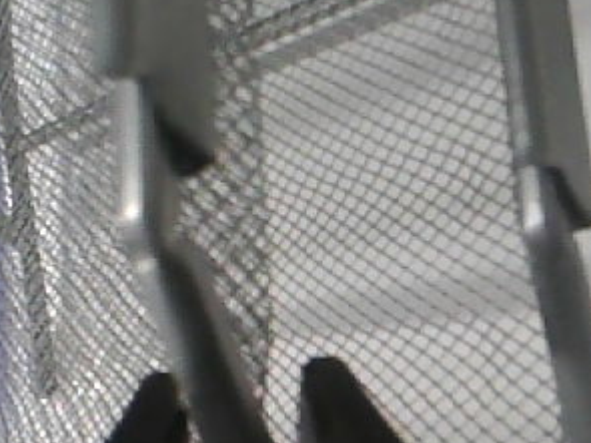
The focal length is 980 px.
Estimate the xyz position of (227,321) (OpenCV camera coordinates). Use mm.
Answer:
(-6, 9, 90)

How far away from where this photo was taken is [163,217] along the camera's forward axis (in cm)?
8.4

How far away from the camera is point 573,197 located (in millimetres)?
125

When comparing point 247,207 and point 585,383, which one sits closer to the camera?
point 247,207

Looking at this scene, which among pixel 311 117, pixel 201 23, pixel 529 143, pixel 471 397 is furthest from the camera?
pixel 311 117

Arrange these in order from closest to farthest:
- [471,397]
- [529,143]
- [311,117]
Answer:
[529,143], [471,397], [311,117]

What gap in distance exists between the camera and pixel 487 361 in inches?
8.81

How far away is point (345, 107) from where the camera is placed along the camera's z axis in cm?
24.8

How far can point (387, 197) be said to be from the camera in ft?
0.792

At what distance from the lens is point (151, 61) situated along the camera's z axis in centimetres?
8.5

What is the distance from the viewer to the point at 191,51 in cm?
8.9

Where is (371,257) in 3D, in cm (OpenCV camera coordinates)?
(1.9, 0.9, 24.7)

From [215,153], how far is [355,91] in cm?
16.2

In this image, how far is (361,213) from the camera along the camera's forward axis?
0.247 metres

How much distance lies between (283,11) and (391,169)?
0.057m

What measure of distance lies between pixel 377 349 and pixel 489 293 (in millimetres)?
37

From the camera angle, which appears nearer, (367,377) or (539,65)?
(539,65)

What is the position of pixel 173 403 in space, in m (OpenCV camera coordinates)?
(-0.012, 0.018, 0.100)

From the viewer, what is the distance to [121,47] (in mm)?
84

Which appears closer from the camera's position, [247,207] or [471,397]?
[247,207]

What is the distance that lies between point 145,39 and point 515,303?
5.96 inches

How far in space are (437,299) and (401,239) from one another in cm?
1.6
